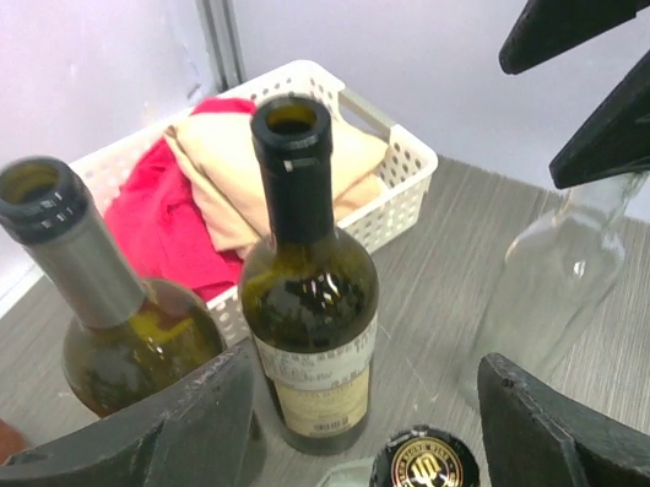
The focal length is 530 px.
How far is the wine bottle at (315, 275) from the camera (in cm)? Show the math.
Actual size: about 6.9 cm
Endpoints: (241, 271), (378, 280)
Size in pixels = sqrt((378 - 241)^2 + (280 - 271)^2) = 137 px
Distance = focal length * actual size / size in pixels = 530 * 6.9 / 137 = 26.7 cm
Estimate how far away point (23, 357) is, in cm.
45.2
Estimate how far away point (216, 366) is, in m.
0.128
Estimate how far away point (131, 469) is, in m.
0.077
